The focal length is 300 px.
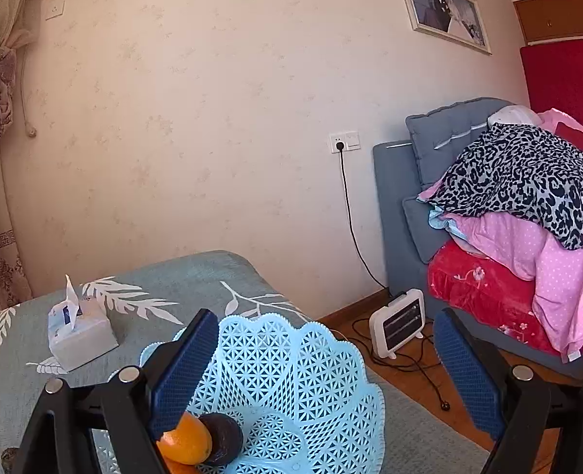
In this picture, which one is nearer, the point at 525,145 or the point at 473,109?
the point at 525,145

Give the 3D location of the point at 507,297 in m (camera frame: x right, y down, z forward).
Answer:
(0.818, 0.238, 0.913)

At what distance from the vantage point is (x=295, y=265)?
138.6 centimetres

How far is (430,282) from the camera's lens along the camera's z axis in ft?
4.127

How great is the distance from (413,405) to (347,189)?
4.308 feet

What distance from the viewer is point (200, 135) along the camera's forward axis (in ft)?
3.648

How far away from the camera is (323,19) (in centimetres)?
122.2

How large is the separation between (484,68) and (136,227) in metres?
2.714

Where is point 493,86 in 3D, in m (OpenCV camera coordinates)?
(1.730, -1.328, 1.918)

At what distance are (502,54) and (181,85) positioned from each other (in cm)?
288.8

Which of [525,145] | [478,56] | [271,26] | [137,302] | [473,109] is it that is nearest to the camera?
[137,302]

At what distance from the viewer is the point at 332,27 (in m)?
1.250

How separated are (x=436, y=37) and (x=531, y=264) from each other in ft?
5.502

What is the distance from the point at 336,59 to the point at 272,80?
0.372m

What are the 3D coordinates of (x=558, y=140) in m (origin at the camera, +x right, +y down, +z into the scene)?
(1.233, -0.455, 0.923)

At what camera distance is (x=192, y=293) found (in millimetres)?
448

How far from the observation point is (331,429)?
166 mm

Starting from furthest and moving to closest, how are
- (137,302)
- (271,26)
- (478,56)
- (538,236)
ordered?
1. (478,56)
2. (271,26)
3. (538,236)
4. (137,302)

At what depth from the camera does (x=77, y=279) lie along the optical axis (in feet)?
3.204

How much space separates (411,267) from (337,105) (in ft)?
2.916

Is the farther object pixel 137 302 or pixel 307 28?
pixel 307 28

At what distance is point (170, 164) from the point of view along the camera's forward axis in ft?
3.560

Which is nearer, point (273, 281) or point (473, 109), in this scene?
point (273, 281)
